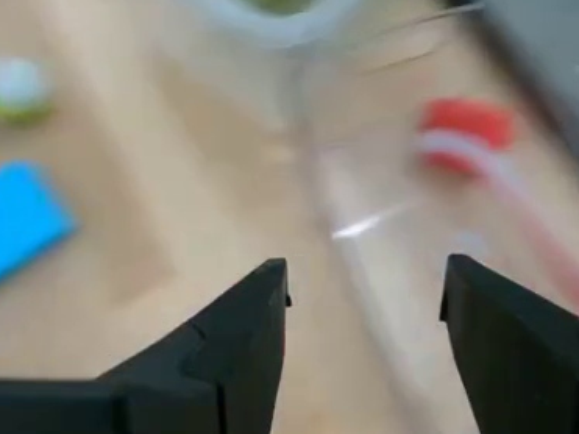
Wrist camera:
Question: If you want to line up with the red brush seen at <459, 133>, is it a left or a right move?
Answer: It's right for the red brush seen at <459, 133>.

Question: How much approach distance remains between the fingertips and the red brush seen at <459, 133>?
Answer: 25.1 centimetres along the approach axis.

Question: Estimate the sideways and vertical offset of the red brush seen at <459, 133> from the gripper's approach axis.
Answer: It's 9.2 centimetres to the right and 3.2 centimetres down in the gripper's frame.

